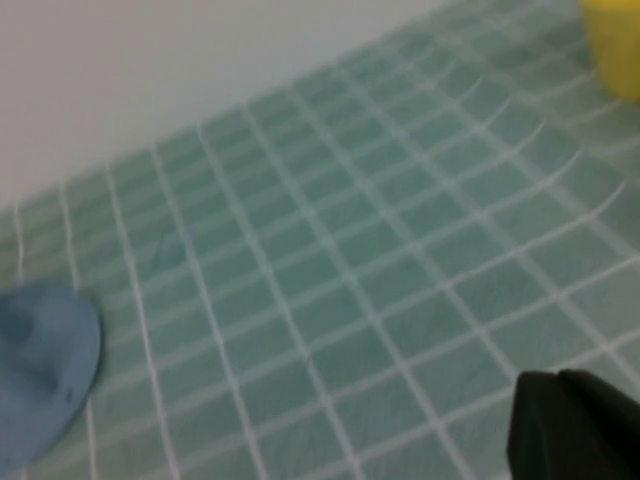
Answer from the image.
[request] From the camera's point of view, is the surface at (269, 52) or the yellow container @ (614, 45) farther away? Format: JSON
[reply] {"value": "surface at (269, 52)"}
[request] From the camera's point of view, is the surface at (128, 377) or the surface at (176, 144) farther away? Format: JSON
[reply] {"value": "surface at (176, 144)"}
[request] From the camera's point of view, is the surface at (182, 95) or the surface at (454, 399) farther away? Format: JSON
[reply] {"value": "surface at (182, 95)"}
